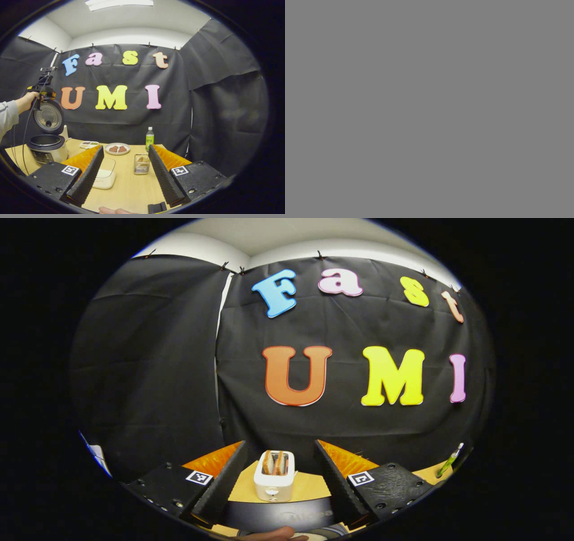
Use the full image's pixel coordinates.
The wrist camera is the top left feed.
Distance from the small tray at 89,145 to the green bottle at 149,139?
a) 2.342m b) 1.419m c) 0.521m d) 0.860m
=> c) 0.521m
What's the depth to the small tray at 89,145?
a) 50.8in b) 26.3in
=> b) 26.3in
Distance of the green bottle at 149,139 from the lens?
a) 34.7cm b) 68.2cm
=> b) 68.2cm
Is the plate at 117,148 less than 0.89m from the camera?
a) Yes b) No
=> a) Yes
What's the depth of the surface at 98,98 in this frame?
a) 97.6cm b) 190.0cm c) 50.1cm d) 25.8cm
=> a) 97.6cm
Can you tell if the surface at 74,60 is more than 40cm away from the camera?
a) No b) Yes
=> b) Yes
